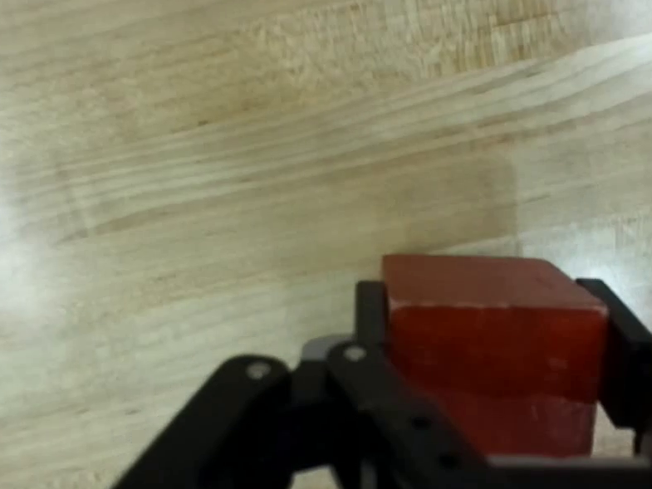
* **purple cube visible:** no
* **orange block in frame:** yes
